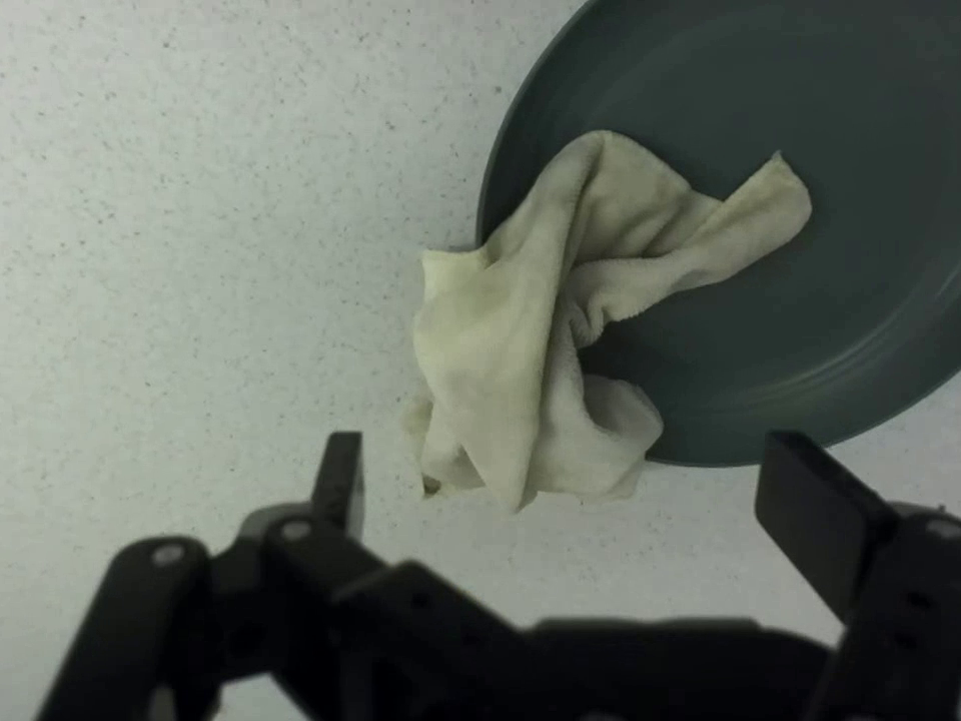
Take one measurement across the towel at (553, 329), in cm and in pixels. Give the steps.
Physical span ≈ 18.8 cm
Opposite edges: (448, 487), (664, 163)
Apparent span = sqrt((664 - 448)^2 + (487 - 163)^2) = 389 px
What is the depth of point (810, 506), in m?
0.138
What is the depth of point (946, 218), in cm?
33.5
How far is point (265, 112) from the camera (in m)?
0.323
